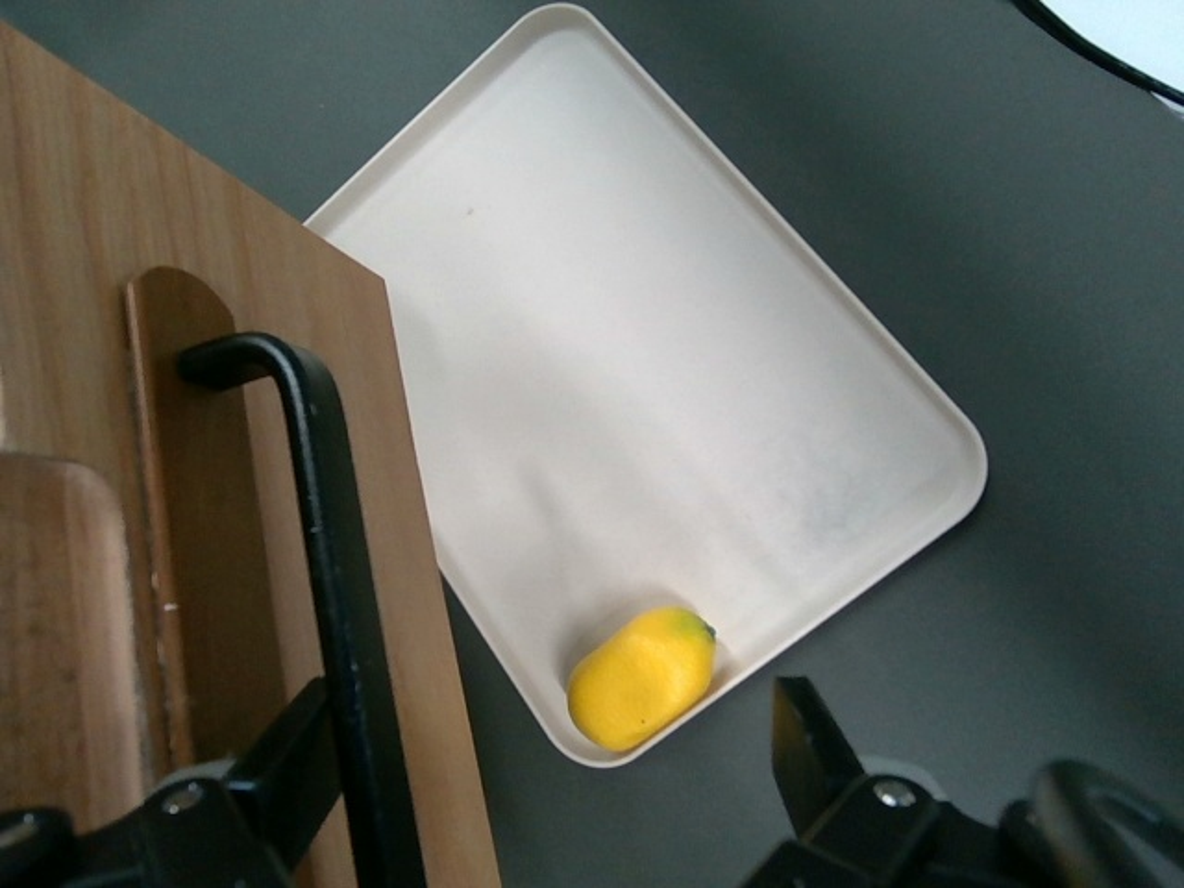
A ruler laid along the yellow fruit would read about 0.081 m.
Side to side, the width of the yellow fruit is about 0.047 m.
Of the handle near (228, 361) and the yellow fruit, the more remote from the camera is the yellow fruit.
